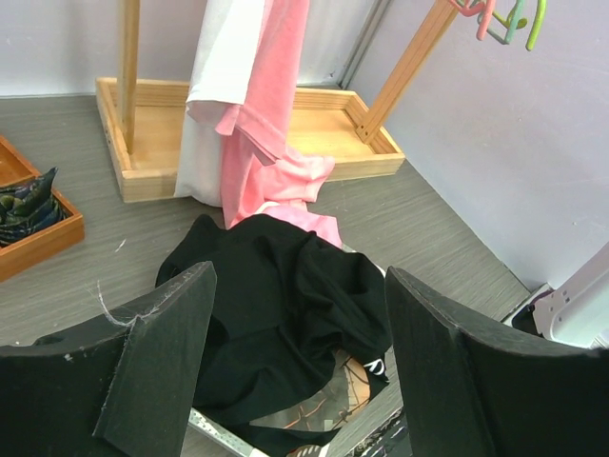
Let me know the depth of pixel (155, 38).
67.3 centimeters
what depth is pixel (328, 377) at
36.3 centimeters
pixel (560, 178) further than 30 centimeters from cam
Yes
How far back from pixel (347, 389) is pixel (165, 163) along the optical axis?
23.7 centimeters
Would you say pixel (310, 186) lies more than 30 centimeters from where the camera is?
Yes
